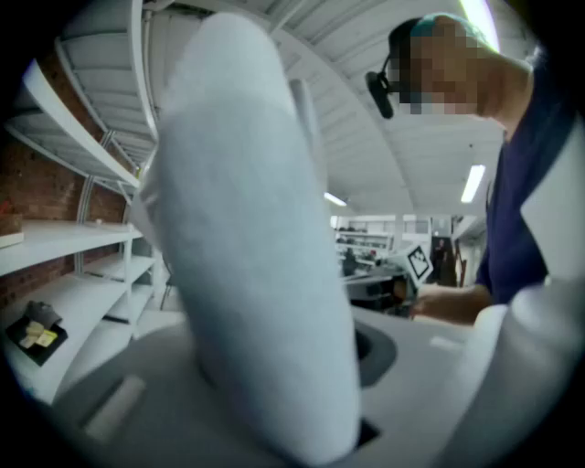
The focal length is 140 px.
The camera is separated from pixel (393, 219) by 362.5 cm.
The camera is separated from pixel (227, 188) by 5.5 cm.
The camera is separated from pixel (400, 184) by 230.7 cm.
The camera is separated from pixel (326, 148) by 206.5 cm.
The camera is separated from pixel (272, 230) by 5.6 cm.
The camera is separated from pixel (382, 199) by 323.4 cm.
